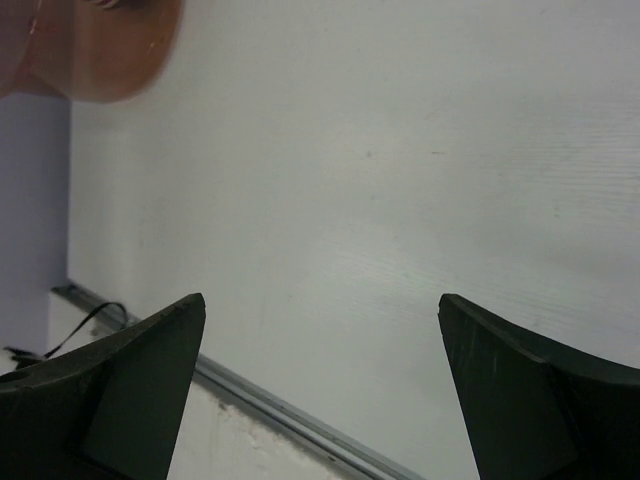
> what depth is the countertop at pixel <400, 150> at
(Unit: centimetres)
32.8 centimetres
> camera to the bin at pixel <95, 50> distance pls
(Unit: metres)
0.469 metres
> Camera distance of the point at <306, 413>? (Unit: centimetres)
40.2 centimetres
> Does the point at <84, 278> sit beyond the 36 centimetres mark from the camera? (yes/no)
yes
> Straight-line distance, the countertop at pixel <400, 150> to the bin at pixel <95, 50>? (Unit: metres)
0.399 metres
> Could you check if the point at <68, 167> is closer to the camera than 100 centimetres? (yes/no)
yes
